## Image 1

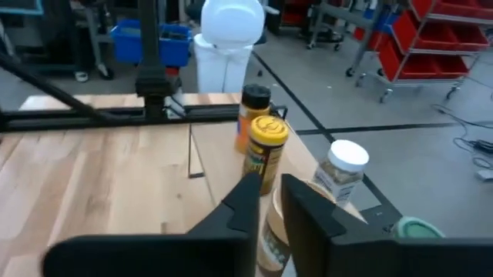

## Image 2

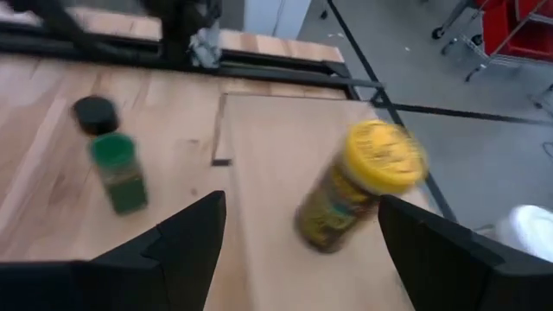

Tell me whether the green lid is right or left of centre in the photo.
left
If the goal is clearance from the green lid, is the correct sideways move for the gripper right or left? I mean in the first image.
left
